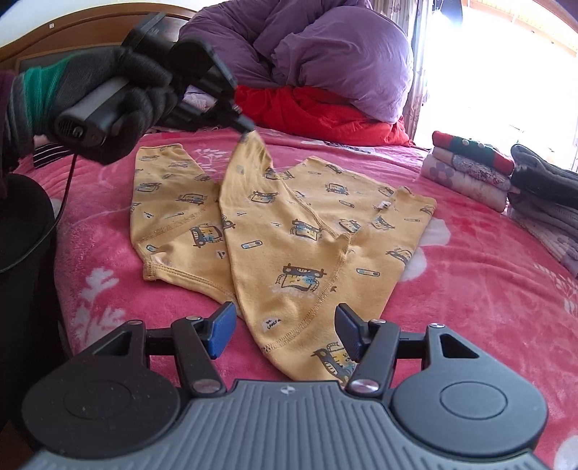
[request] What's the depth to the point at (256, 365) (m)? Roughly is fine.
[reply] ~0.14 m
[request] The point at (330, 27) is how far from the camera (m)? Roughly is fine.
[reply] ~0.55 m
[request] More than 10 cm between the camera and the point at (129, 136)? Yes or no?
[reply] yes
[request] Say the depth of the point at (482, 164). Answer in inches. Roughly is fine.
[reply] ~16 in
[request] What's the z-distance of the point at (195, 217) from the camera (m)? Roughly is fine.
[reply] ~0.25 m
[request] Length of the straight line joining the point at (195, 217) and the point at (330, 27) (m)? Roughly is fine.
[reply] ~0.67 m
